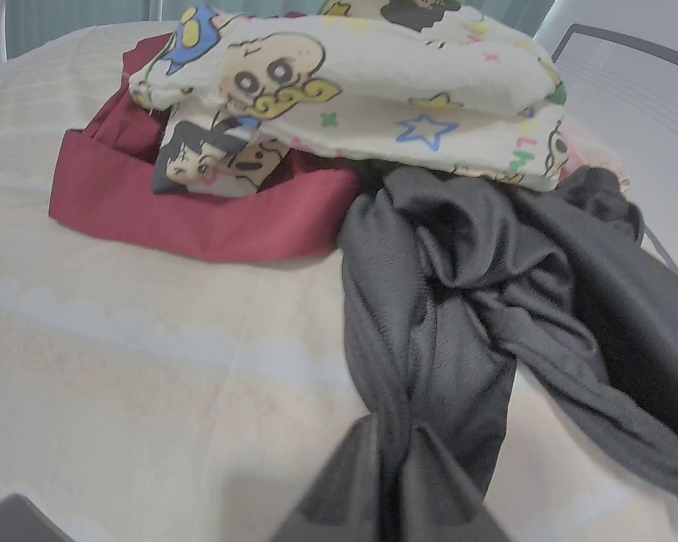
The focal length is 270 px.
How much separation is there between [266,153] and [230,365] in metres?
0.090

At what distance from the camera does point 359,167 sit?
0.121 meters

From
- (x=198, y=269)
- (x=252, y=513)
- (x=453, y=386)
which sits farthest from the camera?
(x=198, y=269)

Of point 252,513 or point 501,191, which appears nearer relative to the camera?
point 252,513

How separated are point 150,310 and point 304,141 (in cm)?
9.2

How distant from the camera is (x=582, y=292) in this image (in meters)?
0.094

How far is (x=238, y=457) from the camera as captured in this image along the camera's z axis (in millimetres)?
74

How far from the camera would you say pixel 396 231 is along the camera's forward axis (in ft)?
0.350

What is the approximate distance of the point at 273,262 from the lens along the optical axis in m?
0.125

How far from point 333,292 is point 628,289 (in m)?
0.133

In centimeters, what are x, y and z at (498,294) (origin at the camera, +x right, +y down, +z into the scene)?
(7.4, 1.1, 11.0)

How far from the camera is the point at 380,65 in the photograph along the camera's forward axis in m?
0.083

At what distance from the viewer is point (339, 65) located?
0.084 m

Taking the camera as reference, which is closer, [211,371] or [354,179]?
[211,371]

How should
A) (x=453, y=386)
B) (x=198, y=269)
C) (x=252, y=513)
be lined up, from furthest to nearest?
(x=198, y=269) → (x=453, y=386) → (x=252, y=513)

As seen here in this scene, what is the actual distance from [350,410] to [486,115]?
0.132m

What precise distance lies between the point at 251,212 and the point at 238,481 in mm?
103

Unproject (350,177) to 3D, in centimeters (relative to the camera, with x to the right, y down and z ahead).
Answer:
(0.5, -4.4, 12.2)

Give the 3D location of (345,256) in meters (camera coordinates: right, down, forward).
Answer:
(0.003, -0.006, 0.117)

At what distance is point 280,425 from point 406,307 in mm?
60

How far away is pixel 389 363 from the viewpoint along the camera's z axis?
8.5 cm

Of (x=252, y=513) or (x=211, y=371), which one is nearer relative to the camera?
(x=252, y=513)

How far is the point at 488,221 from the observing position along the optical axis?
0.325 ft
